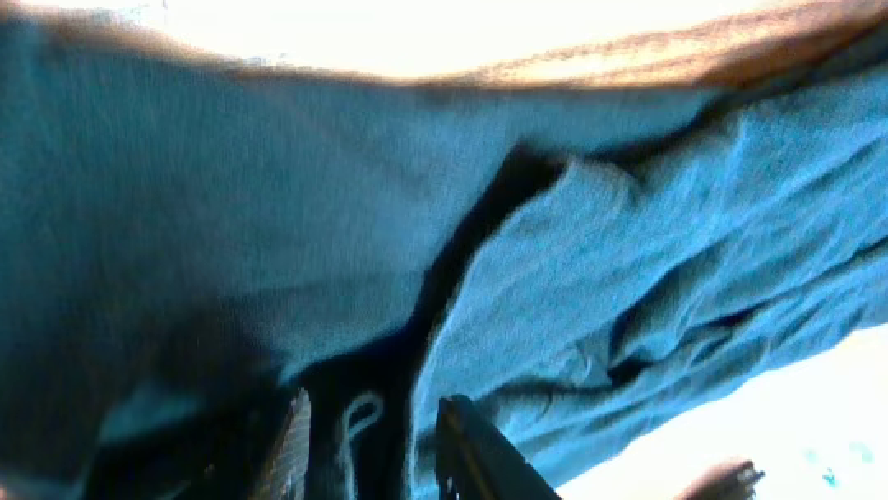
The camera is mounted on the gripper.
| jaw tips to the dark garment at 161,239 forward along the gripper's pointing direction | 21 millimetres. |
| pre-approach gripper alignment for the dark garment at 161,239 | Left by 41 millimetres, up by 24 millimetres. |
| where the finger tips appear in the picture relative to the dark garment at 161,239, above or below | Below. |
